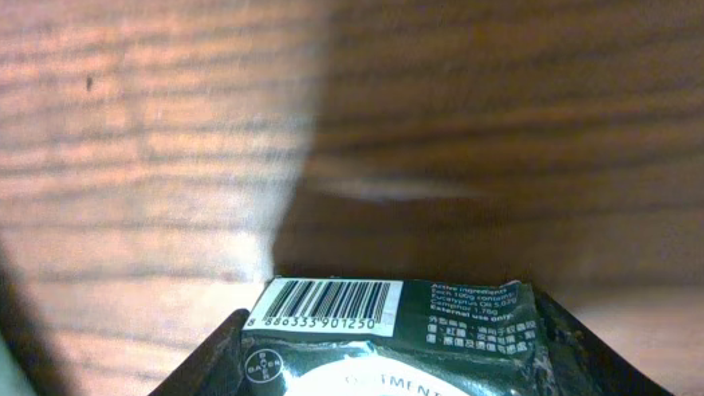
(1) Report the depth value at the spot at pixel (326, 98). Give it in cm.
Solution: about 8.7cm
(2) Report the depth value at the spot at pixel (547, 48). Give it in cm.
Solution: about 7.3cm
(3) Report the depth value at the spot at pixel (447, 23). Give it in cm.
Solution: about 7.5cm
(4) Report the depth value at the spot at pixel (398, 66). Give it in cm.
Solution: about 8.1cm
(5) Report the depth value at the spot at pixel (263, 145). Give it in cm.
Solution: about 9.4cm
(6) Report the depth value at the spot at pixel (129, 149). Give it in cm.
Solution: about 10.3cm
